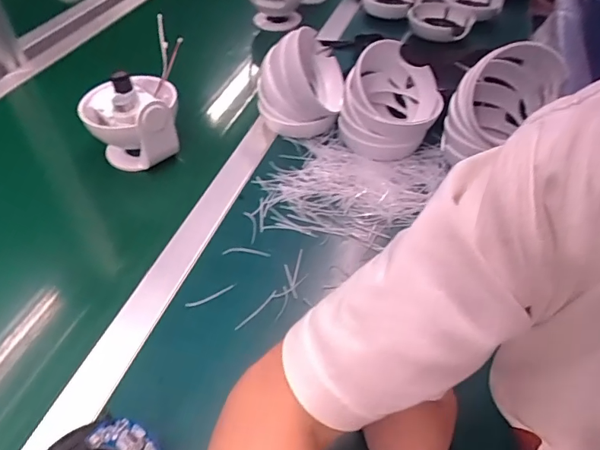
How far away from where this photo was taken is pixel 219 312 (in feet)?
1.474

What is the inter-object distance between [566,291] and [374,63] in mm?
493

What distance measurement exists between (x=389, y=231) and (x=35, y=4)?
1.408 metres

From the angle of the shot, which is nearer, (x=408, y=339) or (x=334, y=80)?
(x=408, y=339)

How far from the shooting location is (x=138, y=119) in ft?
1.789

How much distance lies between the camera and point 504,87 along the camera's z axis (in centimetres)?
64.2

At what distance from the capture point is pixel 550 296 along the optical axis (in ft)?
0.709

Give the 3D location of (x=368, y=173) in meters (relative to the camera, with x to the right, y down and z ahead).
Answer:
(0.087, -0.065, 0.590)

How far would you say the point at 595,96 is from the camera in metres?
0.196

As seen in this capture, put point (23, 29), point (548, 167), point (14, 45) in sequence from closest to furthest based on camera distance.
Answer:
point (548, 167) < point (14, 45) < point (23, 29)

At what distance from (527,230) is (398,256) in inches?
2.25

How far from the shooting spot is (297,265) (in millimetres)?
486

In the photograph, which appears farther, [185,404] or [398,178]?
[398,178]

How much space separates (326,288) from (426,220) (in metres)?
0.263

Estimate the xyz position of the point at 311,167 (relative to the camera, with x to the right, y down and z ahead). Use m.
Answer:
(0.015, -0.075, 0.605)

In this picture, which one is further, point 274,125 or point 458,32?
point 458,32

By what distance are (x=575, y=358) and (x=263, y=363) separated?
0.165 metres

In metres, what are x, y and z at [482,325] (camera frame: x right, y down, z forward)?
(0.084, 0.046, 0.213)

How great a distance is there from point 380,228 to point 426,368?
1.037 feet

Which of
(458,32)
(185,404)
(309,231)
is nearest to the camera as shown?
(185,404)

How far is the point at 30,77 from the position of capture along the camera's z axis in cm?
81.1

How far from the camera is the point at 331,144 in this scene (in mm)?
648

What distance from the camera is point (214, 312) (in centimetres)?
44.9
